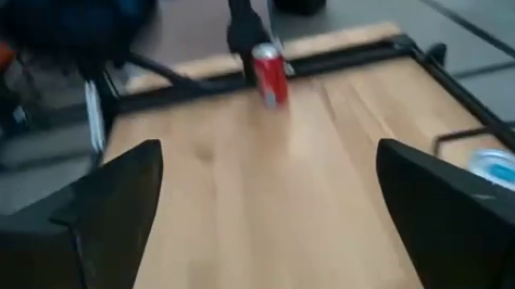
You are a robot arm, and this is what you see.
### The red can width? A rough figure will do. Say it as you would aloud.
six centimetres

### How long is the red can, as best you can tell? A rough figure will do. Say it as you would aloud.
thirteen centimetres

